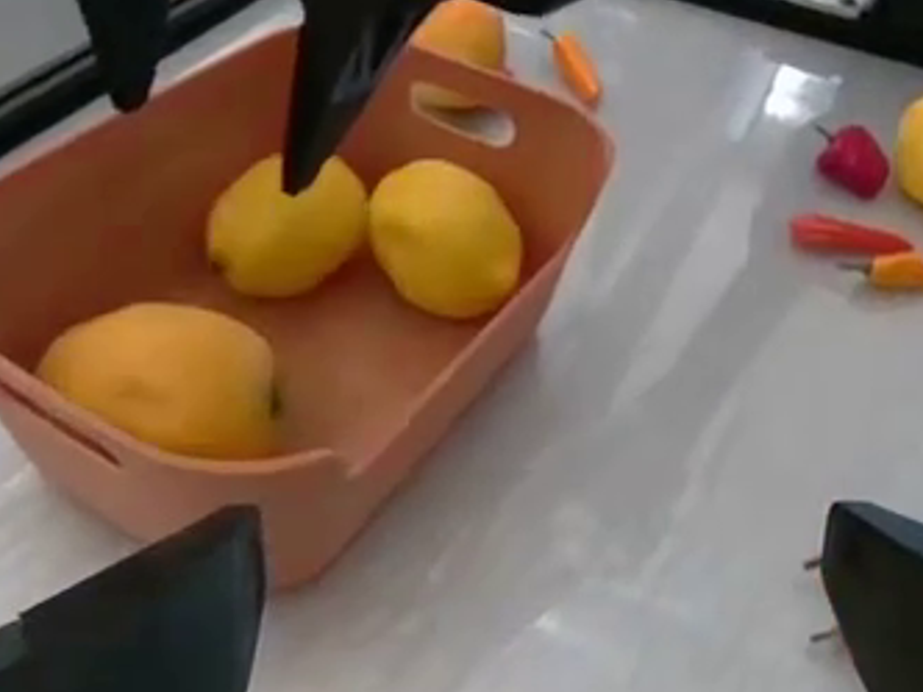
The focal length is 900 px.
Is the strip of image to the left of the shallow orange plastic bin at pixel <73, 240> wider than the strip to its right?
A. yes
B. no
-> B
In the camera image, with column numbers increasing rightward, does the red pepper at pixel <821, 234> have a larger or smaller column number than the gripper?
A. smaller
B. larger
-> B
Which one, the red pepper at pixel <821, 234> or the fruit at pixel <443, 229>, is not the leftmost of the two?
A. the fruit
B. the red pepper
-> B
